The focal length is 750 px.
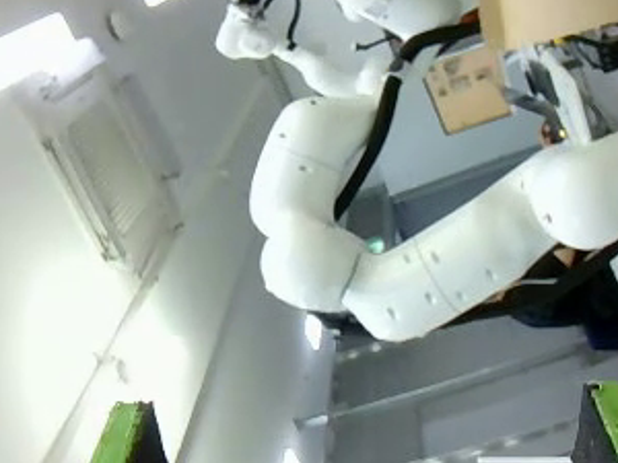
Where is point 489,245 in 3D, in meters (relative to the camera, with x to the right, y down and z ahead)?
(0.205, 0.017, 0.838)

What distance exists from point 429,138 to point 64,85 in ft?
10.100

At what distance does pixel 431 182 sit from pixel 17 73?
3471mm

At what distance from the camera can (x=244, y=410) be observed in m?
3.588

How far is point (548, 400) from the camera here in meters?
4.260

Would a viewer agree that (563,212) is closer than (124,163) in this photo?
Yes

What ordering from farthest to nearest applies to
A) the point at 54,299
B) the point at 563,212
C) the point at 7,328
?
the point at 54,299 > the point at 7,328 > the point at 563,212

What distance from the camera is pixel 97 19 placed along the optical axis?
3.494 meters

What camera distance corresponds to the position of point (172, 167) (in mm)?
3614

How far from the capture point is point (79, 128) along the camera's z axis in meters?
2.936

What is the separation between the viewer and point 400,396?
466.5cm

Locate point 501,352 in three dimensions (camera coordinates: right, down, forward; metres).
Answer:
(1.238, 0.785, 4.687)

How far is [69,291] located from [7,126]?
650mm

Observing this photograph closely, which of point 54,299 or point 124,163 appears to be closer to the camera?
point 54,299

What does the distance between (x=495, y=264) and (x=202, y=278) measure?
2970 mm

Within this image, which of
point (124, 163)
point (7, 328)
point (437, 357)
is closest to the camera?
point (7, 328)

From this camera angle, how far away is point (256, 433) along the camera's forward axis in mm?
3627

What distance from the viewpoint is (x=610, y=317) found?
9.649 ft

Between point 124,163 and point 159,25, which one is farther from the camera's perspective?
point 159,25

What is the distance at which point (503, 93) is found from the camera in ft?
10.286

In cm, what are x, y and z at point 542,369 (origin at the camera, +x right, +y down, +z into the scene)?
(145.1, 86.1, 446.4)

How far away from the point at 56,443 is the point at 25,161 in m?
1.035

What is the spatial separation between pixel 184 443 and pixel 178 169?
4.464ft
